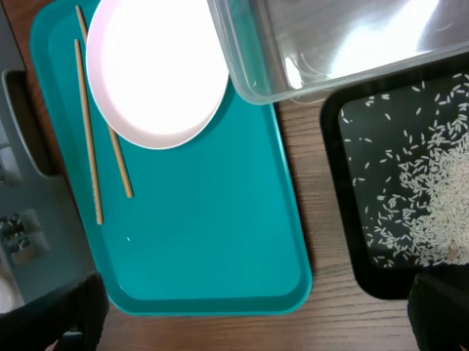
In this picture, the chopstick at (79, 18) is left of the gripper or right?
left
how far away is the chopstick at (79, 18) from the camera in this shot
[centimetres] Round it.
38 centimeters
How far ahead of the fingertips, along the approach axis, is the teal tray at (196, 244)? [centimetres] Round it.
24 centimeters
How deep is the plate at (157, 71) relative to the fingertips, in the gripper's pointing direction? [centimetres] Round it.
30 centimeters
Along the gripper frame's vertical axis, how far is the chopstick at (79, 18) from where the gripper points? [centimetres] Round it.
up: 9 centimeters
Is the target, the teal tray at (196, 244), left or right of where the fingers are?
left
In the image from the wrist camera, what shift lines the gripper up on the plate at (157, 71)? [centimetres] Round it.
left: 11 centimeters, up: 3 centimeters
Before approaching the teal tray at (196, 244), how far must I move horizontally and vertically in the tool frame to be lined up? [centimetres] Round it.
left: 7 centimeters, down: 17 centimeters
